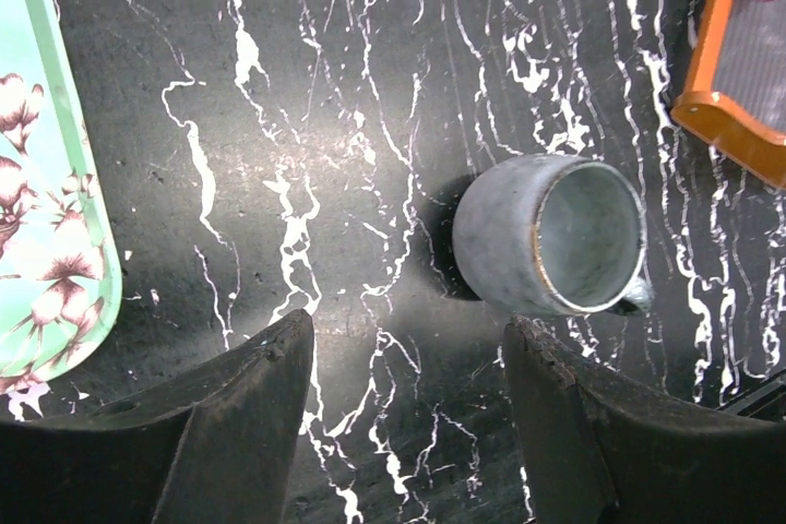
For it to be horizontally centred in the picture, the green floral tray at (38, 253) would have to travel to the right.
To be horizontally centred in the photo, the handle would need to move left.
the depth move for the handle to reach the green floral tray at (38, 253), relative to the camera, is closer
